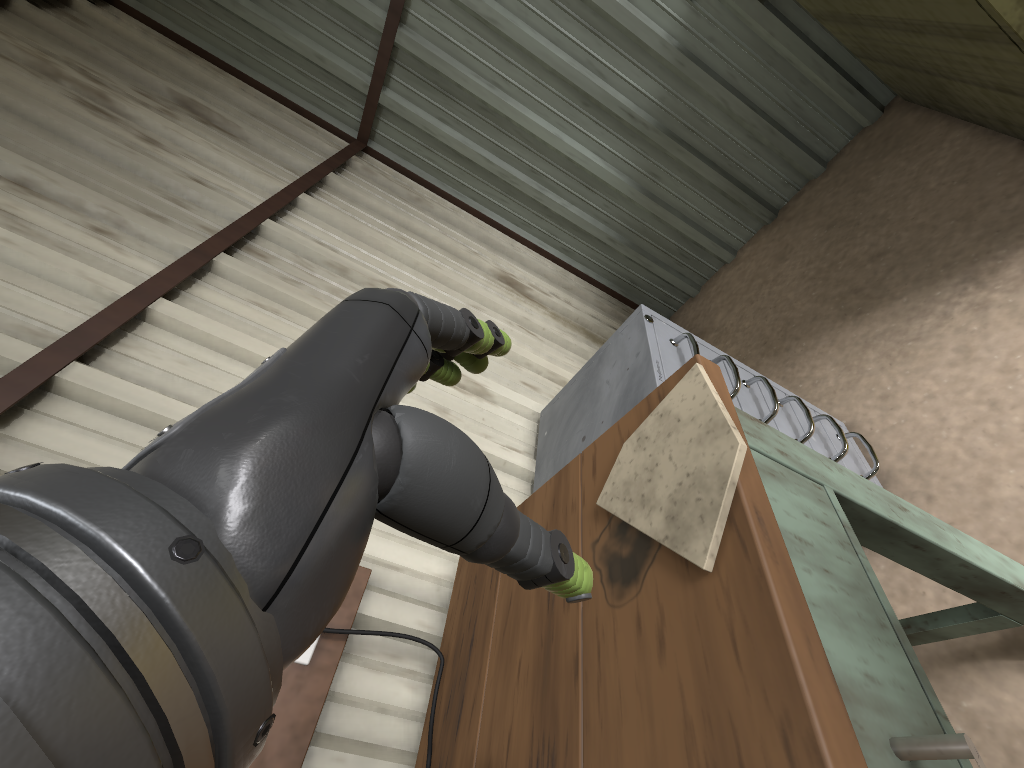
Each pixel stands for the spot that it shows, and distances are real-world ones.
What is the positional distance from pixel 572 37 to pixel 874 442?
140.9 centimetres

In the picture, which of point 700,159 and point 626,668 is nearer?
point 626,668

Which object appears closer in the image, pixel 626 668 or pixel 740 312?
pixel 626 668

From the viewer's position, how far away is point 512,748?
0.389 metres

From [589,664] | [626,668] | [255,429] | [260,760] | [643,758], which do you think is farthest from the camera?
[260,760]

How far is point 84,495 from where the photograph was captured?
0.181ft

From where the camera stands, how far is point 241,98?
4.504 ft

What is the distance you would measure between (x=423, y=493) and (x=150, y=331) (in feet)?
3.097

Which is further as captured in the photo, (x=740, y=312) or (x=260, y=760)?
(x=740, y=312)

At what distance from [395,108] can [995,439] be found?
1820 mm

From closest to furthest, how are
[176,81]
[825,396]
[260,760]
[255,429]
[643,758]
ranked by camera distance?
[255,429]
[643,758]
[260,760]
[825,396]
[176,81]

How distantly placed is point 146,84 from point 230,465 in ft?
5.708

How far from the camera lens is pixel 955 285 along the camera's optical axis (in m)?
0.931

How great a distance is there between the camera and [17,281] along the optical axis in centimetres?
71.7

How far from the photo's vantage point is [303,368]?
0.305ft

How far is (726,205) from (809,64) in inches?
17.34

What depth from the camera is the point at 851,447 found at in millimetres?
942

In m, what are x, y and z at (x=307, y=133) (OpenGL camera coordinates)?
(-0.694, 0.850, -1.426)

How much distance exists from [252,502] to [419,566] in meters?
0.760

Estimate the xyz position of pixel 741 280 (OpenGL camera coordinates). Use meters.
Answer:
(0.874, 0.394, -1.599)

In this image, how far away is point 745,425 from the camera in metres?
0.396

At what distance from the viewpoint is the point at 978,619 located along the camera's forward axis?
550mm

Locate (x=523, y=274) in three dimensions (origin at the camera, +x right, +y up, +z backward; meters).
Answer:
(0.044, 0.418, -1.604)
